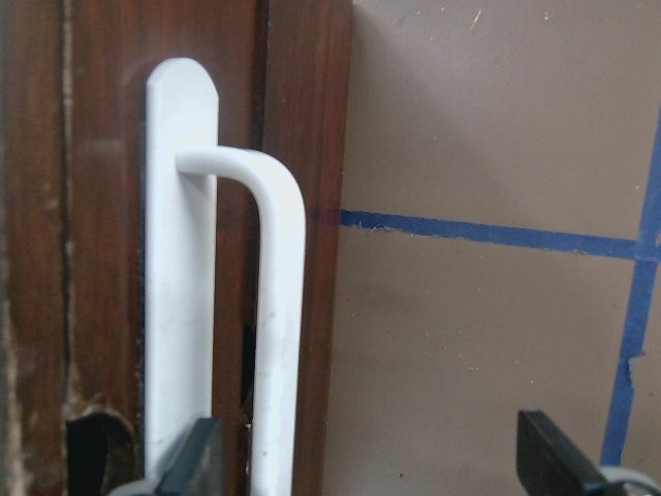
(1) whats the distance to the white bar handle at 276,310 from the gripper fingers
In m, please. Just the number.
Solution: 0.066
